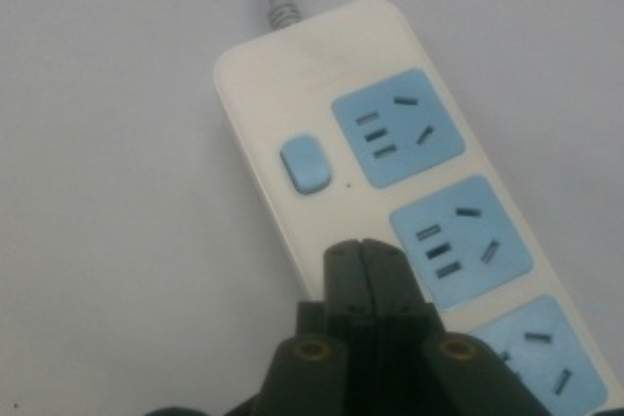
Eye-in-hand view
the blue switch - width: 12 millimetres
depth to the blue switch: 140 millimetres
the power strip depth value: 138 millimetres
